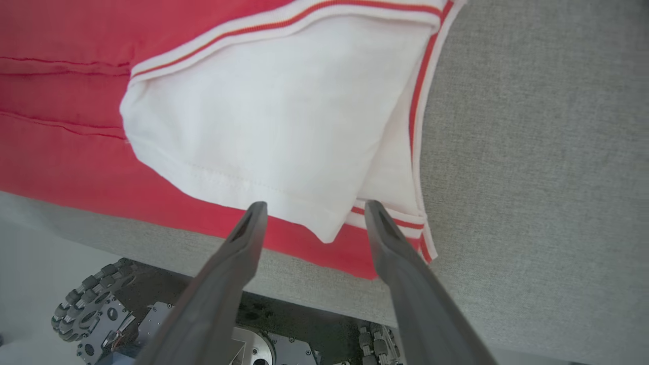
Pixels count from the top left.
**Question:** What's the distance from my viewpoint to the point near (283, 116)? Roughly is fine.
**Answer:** ~124 millimeters.

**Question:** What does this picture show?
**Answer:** It shows a gripper above a white cloth with red stripes and a red fabric item resting on a grey surface.

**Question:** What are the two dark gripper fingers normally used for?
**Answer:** They are used to grasp and hold objects so the robot can pick them up or move them.

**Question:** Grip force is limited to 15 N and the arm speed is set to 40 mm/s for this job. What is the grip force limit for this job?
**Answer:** 15 N

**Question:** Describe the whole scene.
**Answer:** A white cloth with red stripes along its edges lies partly folded on top of a red fabric item, all on a grey fabric surface. Two dark gripper fingers reach in from the bottom of the view. Below the grey surface there is some machinery with chunky, dark wheels or treads.

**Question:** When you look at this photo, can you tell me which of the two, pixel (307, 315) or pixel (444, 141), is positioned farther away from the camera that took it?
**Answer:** Pixel (307, 315).

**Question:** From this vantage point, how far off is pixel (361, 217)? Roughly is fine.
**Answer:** ~144 millimeters.

